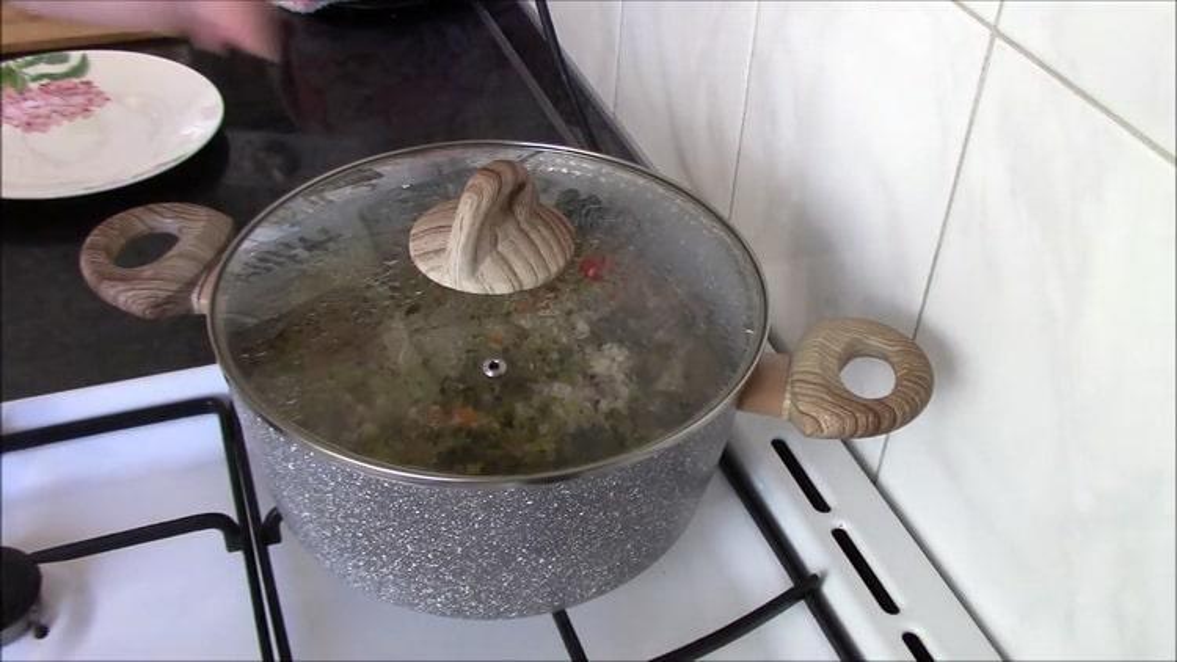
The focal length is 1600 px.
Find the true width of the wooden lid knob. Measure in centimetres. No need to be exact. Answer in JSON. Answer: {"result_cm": 7}
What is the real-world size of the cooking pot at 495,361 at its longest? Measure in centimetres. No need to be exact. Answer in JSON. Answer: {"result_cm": 36}
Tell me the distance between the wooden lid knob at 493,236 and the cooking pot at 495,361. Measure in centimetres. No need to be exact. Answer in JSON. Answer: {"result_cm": 6}
